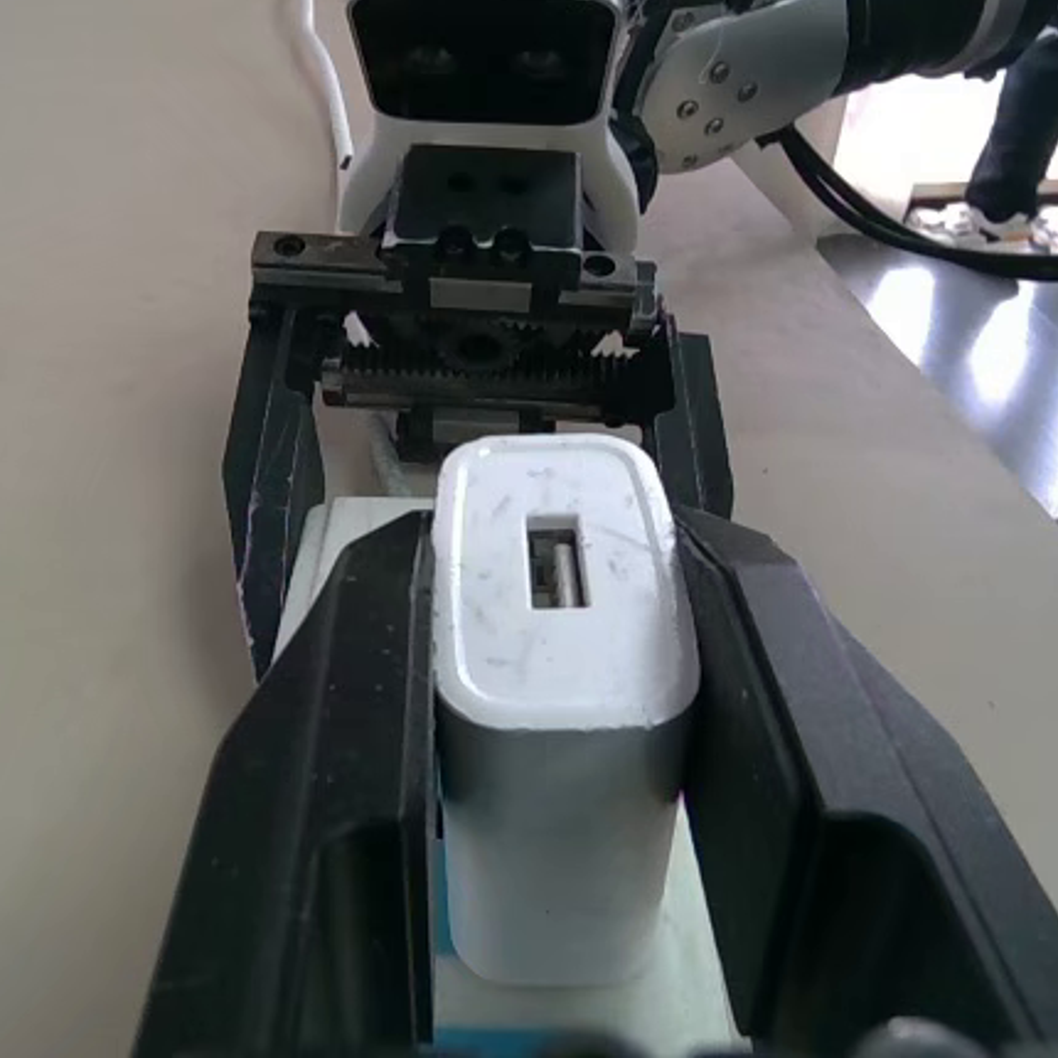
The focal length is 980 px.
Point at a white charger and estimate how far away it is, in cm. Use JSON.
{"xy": [557, 714], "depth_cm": 7.6}
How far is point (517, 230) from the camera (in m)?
0.164
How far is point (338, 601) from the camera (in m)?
0.082
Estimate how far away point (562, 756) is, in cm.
7.7
